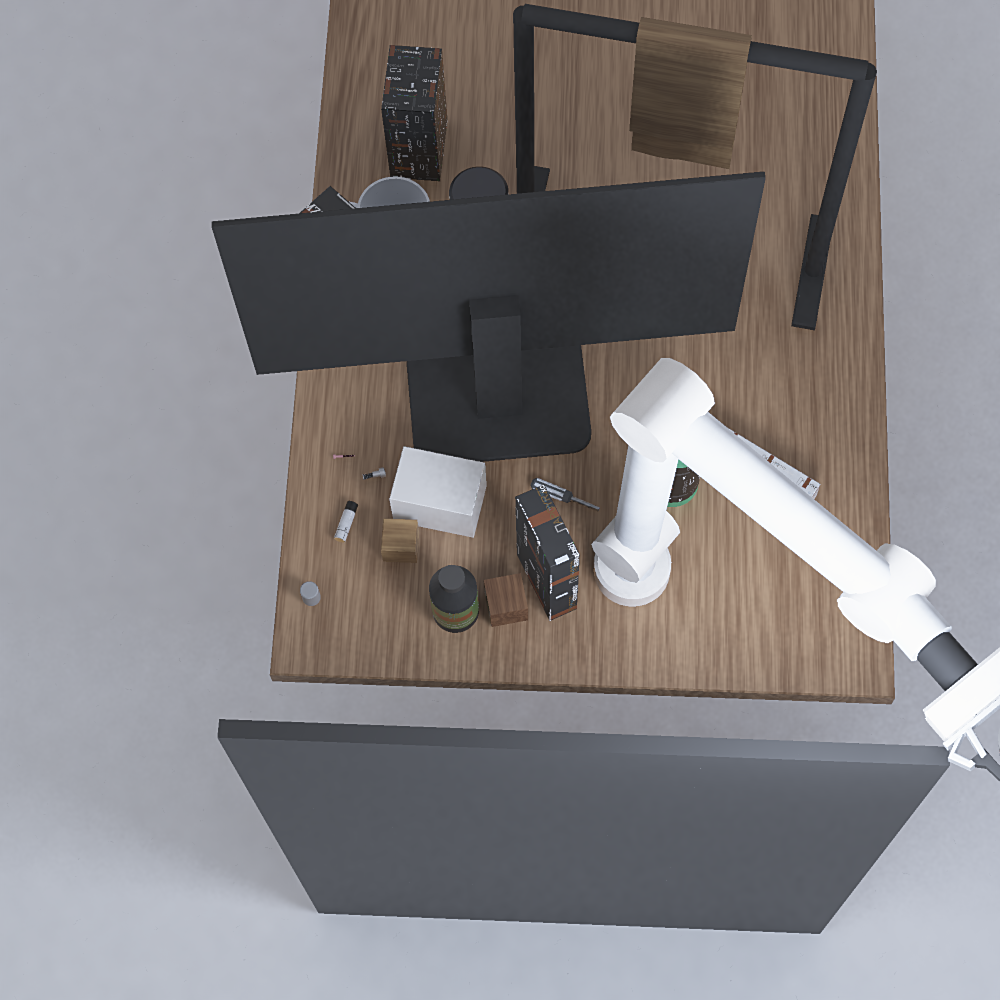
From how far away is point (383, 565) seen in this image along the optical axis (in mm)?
2422

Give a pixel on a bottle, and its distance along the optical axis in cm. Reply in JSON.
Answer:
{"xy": [454, 598], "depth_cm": 230.1}

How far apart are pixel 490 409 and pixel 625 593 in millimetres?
287

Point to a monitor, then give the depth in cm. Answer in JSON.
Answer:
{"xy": [493, 296], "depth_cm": 224.0}

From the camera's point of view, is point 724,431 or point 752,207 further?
point 752,207

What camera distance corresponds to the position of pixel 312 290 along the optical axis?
2.187 m

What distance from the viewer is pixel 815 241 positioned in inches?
97.03

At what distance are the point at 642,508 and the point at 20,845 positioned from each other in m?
1.399

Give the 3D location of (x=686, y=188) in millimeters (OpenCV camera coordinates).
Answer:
(191, -319, 2058)

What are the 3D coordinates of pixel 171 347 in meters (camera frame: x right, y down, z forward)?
(-0.555, -0.258, 3.397)

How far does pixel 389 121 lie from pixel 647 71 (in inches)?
16.58

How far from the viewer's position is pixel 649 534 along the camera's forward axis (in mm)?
2222

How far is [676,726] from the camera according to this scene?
3.137 m

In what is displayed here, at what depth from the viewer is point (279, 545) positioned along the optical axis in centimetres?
326.1

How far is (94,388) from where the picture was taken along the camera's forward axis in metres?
3.371

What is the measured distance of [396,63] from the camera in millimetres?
2492

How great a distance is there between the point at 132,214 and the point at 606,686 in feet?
5.055

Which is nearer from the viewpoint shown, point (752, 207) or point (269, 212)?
point (752, 207)

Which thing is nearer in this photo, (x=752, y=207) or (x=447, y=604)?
(x=752, y=207)
